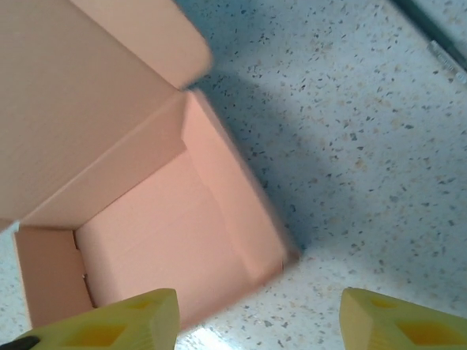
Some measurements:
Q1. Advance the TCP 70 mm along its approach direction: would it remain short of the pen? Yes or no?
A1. yes

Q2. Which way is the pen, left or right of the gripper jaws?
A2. right

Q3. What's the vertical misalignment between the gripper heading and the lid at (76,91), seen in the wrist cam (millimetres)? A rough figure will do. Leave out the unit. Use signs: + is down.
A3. -51

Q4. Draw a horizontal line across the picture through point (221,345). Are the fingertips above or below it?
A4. above

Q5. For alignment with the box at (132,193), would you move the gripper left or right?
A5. left

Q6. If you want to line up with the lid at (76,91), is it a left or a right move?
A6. left

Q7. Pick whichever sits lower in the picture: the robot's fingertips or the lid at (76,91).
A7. the robot's fingertips

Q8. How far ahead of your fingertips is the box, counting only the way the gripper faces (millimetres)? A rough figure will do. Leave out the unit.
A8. 126

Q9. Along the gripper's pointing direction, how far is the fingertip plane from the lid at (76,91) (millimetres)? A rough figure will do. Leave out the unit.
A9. 70

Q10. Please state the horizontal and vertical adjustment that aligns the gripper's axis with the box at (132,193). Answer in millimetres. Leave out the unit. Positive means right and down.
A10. [-88, 28]

